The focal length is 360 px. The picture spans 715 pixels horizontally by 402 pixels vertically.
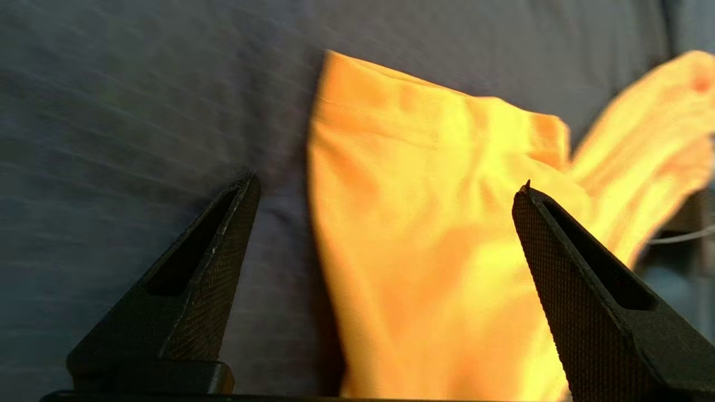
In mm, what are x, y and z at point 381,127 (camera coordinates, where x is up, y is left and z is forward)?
(32, -9, 142)

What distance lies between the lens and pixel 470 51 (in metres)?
0.186

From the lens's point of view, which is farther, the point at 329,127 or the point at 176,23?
the point at 329,127

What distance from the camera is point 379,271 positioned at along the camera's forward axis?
0.454 ft

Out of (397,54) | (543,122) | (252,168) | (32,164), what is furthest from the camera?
(543,122)

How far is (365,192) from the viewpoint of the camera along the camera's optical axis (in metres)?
0.136

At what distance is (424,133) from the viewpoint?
15.3 centimetres

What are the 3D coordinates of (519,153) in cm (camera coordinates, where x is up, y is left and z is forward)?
(2.9, -8.5, 19.3)

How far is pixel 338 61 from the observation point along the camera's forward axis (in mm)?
131

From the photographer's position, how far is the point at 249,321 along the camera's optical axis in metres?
0.113

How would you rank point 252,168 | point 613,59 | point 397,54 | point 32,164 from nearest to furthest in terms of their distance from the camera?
point 32,164 → point 252,168 → point 397,54 → point 613,59

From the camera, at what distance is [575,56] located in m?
0.250

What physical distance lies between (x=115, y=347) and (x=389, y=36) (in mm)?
144

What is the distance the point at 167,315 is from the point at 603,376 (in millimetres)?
85

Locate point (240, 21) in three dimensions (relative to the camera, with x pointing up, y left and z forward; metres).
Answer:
(0.058, 0.037, 0.112)

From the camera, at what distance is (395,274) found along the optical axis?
142 mm

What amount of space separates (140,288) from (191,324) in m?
0.013

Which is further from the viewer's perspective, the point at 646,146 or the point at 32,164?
the point at 646,146

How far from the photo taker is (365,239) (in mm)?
137

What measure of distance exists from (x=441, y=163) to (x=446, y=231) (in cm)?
3.0

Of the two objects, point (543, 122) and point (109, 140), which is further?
point (543, 122)

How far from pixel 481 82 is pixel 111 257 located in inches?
7.16

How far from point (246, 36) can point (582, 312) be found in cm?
11.9
